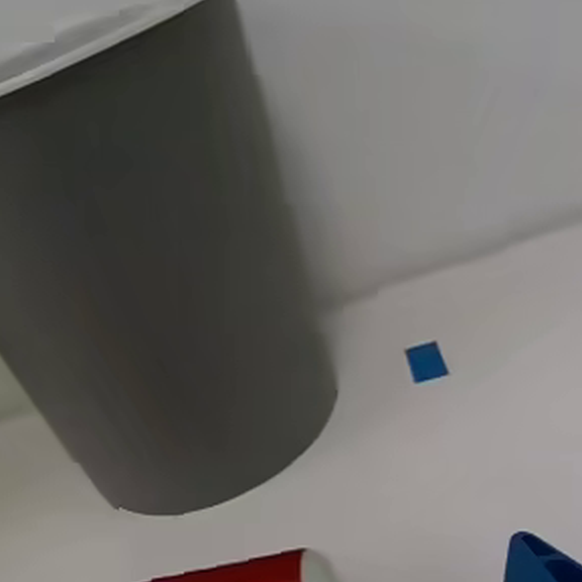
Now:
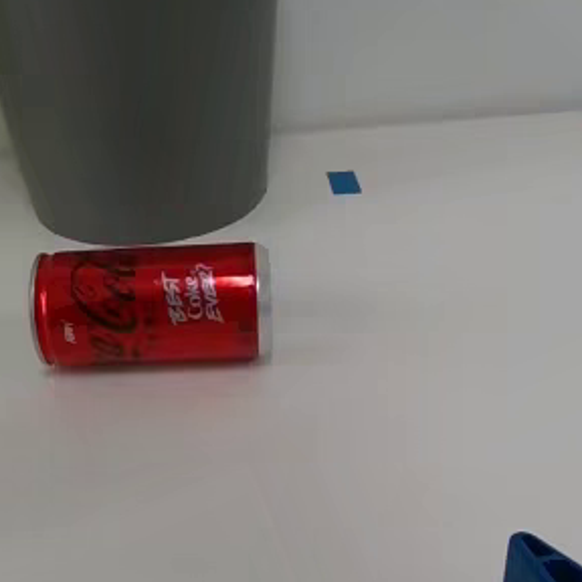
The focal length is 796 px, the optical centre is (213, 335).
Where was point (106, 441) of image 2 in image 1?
out of view
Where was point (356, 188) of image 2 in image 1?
[441, 368]
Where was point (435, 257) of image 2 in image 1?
[549, 468]
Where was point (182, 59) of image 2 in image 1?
[187, 315]
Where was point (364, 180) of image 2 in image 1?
[449, 354]
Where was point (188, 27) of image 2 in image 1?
[183, 281]
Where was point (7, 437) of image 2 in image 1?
out of view
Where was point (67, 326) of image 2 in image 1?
out of view
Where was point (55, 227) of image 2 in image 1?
[110, 498]
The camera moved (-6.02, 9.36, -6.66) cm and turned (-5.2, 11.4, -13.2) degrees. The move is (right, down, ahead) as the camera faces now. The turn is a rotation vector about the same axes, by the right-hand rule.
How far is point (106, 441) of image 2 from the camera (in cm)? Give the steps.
Match in image 1: out of view, so can't triangulate
Estimated depth ≈ 33.0 cm
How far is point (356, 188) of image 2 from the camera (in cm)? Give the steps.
Match in image 1: (441, 368)
Lens distortion: small
With the camera's turn undone = (441, 368) rotated by (5.2, -11.4, 13.2) degrees = (273, 328)
Shift in y = 328 − 188 = 140 px
Pixels from centre = 328 − 335 = -7 px
Depth = (focal length × move down − pixels from centre × move ahead) ÷ shift = (796 × 9.36 − (-7) × (-6.66)) ÷ 140 = (7450.56 − 46.62) ÷ 140 = 7403.94 ÷ 140 = 52.9 cm
